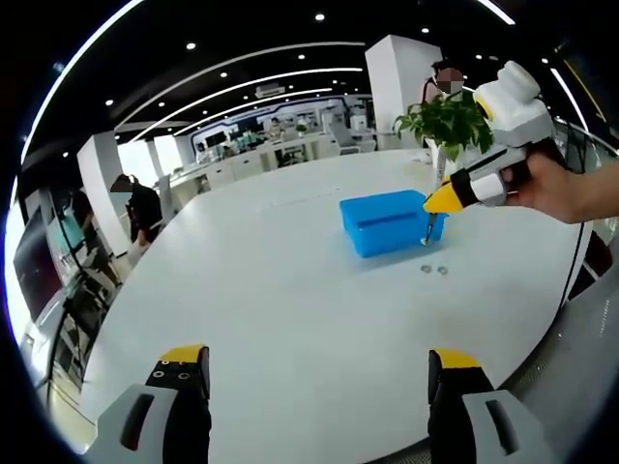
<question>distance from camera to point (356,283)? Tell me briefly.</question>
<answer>Roughly 277 mm from the viewpoint.</answer>
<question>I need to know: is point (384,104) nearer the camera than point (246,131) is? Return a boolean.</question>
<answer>True</answer>
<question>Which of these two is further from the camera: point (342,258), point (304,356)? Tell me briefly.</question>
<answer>Point (342,258) is further.</answer>
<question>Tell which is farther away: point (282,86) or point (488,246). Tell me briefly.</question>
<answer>It would be point (282,86).</answer>
